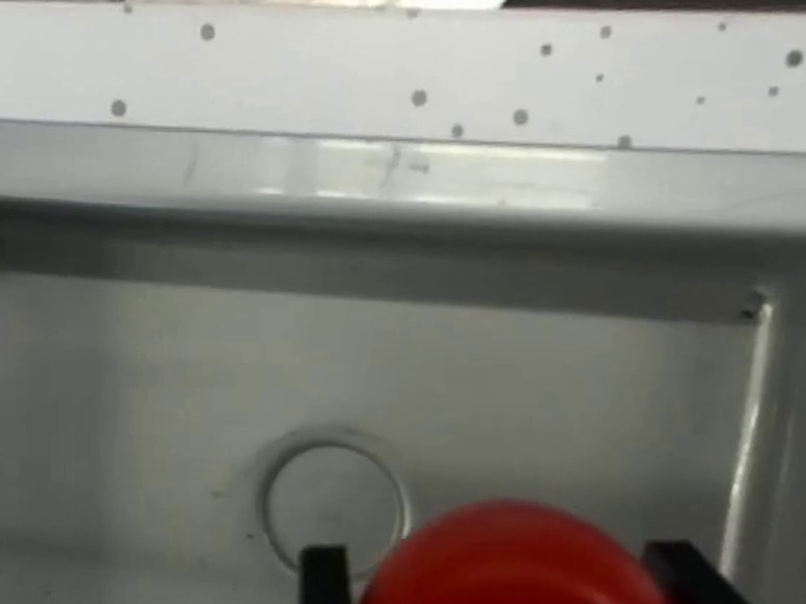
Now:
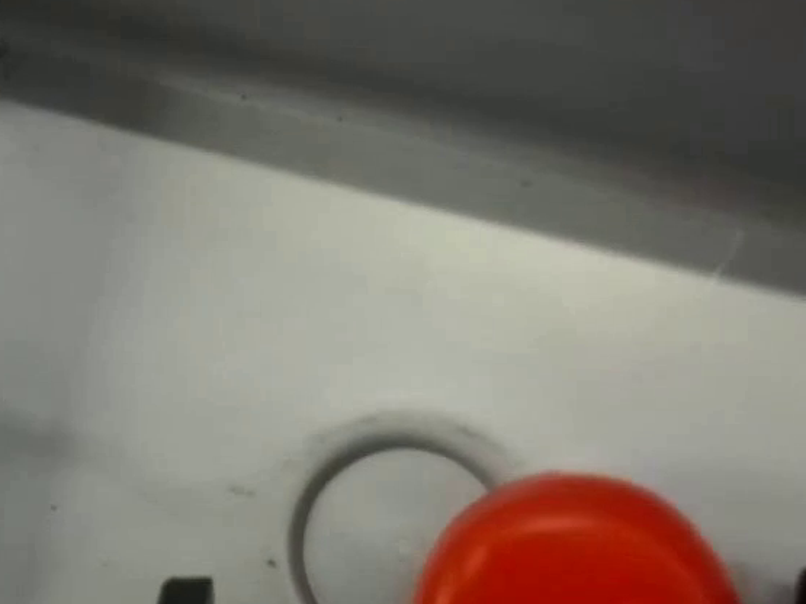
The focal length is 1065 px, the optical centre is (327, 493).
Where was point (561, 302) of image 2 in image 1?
[393, 340]
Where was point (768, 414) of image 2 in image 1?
[531, 387]
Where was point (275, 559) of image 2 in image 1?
[251, 533]
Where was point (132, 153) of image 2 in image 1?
[100, 292]
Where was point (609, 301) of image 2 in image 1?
[421, 334]
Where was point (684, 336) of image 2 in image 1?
[471, 348]
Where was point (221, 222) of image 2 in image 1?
[168, 327]
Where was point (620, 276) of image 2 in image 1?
[425, 317]
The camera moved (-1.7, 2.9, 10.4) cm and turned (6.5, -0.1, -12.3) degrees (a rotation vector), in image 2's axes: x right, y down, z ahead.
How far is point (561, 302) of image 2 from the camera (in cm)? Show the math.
Same point in image 1: (393, 340)
Lens distortion: small
Without the rotation = (393, 340) rotated by (-6.5, 0.1, 12.3) degrees = (412, 478)
Parallax in y = 478 - 302 = 176 px
Pixels from centre = 478 - 493 = -15 px
Depth = (focal length * move down - pixels from centre * move ahead) / parallax = (1065 * 2.9 - (-15) * 10.4) / 176 = (3088.5 - (-156)) / 176 = 3244.5 / 176 = 18.4 cm
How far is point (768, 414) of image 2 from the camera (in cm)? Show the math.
Same point in image 1: (531, 387)
Lens distortion: small
Without the rotation = (531, 387) rotated by (-6.5, 0.1, 12.3) degrees = (537, 553)
Parallax in x = 537 - 768 = -231 px
Pixels from centre = 537 - 327 = 210 px
Depth = (focal length * move right - pixels from centre * move ahead) / parallax = (1065 * (-1.7) - 210 * 10.4) / (-231) = (-1810.5 - 2184) / (-231) = -3994.5 / (-231) = 17.3 cm
